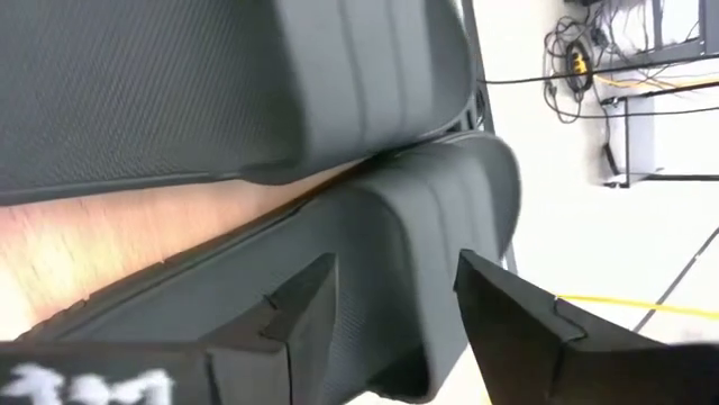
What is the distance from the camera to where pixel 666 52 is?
1.88 meters

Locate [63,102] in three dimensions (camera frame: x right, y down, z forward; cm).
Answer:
(-9.9, -3.4, 12.0)

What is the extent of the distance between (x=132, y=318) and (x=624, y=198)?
9.532ft

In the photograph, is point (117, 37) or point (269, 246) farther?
point (269, 246)

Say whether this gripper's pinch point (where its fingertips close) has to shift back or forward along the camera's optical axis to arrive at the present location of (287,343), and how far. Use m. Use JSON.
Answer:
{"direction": "back", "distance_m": 0.052}

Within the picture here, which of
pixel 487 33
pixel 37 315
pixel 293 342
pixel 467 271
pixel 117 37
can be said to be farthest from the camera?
pixel 487 33

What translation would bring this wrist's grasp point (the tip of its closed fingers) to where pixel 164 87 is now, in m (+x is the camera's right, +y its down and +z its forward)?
(-0.085, -0.063, 0.027)

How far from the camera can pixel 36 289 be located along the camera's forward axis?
15.1 centimetres

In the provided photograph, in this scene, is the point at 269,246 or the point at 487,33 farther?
the point at 487,33

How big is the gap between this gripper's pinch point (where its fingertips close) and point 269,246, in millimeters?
103

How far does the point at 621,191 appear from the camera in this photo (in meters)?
2.37

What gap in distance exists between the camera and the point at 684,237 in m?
3.06

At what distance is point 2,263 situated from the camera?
5.69 inches

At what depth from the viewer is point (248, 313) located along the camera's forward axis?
6.8 centimetres

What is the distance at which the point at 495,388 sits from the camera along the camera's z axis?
0.08 m

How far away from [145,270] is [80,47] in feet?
0.32

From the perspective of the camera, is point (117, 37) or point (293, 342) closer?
point (293, 342)

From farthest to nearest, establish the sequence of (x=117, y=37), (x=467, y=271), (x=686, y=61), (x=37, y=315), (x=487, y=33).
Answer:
1. (x=686, y=61)
2. (x=487, y=33)
3. (x=37, y=315)
4. (x=117, y=37)
5. (x=467, y=271)

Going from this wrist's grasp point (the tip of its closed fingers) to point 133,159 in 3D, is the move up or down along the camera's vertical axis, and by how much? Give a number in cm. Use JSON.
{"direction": "up", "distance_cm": 3.6}

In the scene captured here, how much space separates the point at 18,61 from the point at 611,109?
8.742 ft

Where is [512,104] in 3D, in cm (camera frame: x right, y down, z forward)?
(70.9, -47.6, 169.0)

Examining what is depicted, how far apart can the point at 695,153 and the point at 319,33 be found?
352.0 centimetres

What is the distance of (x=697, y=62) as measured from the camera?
6.356ft

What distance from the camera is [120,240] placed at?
0.543 ft

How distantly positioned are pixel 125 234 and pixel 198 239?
0.104ft

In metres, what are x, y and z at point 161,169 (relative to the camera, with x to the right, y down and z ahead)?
(-0.076, -0.014, 0.138)

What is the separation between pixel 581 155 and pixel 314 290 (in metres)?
2.38
